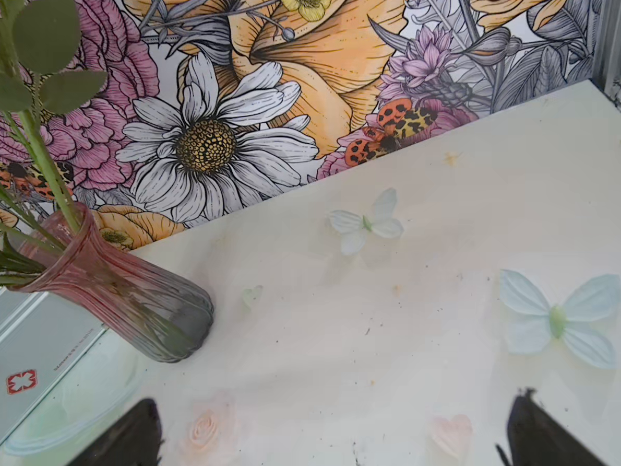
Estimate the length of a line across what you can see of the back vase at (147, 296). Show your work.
True span ≈ 20.2 cm
Opposite edges: (61, 253), (210, 327)
Span in pixels = √((210 - 61)² + (327 - 253)²) = 166 px
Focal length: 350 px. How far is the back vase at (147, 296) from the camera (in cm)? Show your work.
Depth = focal length · true span / span in pixels = 350 · 20.2 / 166 = 42.6 cm
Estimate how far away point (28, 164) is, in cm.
53.5
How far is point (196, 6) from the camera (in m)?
0.400
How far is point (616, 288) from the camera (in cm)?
32.4
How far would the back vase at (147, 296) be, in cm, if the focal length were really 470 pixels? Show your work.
Depth = focal length · true span / span in pixels = 470 · 20.2 / 166 = 57.2 cm
